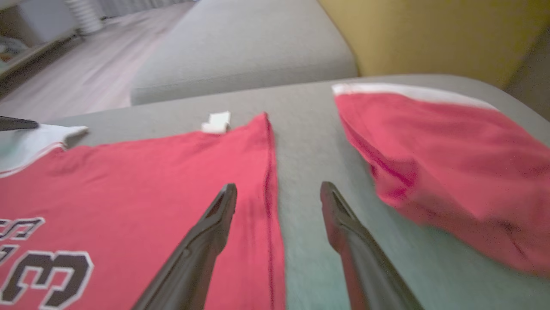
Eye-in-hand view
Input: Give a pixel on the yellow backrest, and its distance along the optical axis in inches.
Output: <429, 30>, 13.9 inches
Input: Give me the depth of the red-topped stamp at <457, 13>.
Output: No red-topped stamp in this image.
